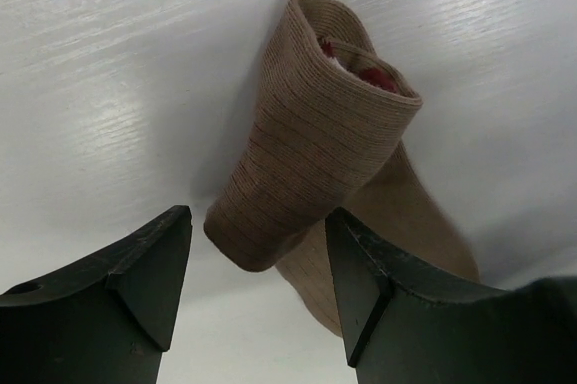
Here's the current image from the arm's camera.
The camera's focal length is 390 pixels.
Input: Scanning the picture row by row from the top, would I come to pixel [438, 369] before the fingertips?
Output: No.
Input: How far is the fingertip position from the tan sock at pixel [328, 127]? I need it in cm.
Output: 5.2 centimeters.
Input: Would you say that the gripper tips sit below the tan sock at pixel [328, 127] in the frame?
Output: Yes.
